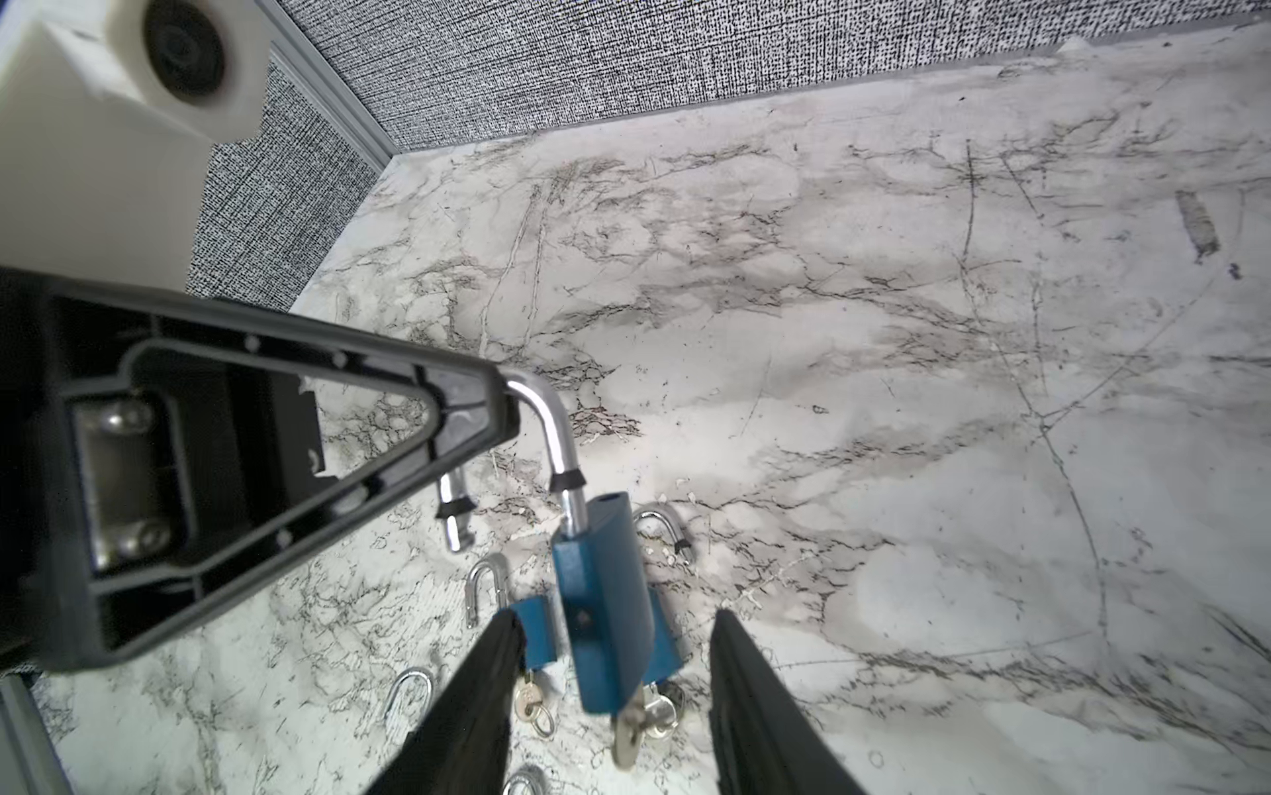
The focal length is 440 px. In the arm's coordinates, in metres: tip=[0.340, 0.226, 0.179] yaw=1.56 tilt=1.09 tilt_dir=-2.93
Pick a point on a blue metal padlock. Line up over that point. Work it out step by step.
Blue metal padlock: pixel (606, 603)
Going straight down, the gripper lands at: (612, 635)
Gap right in the picture: about 0.005 m
Gap up in the picture: about 0.004 m
Picture right, in the arm's axes = (cos(yaw), sin(yaw)) = (cos(1.56), sin(1.56)) = (0.011, 1.000)
Picture up, in the arm's axes = (-sin(yaw), cos(yaw)) = (-1.000, 0.011)
Move = gap right * picture right + gap up * picture up = 0.005 * (0.011, 1.000) + 0.004 * (-1.000, 0.011) = (-0.004, 0.005) m
Target = tip + move = (0.340, 0.226) + (-0.004, 0.005) = (0.336, 0.231) m
Distance to move = sqrt((-0.004)^2 + 0.005^2) = 0.006 m
Lined up before the move (within 0.02 m)? 0.006 < 0.02, so yes
